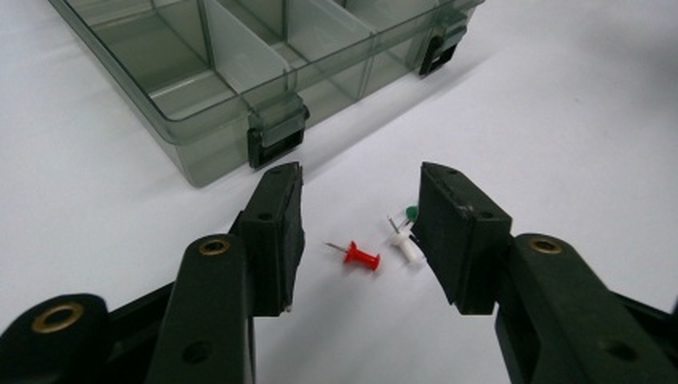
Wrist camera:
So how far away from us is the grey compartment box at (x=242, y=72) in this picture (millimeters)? Roughly 162 millimeters.
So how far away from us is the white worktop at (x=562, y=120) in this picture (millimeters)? Roughly 206 millimeters.
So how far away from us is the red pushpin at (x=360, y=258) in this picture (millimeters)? Roughly 134 millimeters.
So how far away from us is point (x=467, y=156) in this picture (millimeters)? Roughly 178 millimeters.
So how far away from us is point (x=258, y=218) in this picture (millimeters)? Roughly 74 millimeters.
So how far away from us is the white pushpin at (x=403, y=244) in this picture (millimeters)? Roughly 144 millimeters.
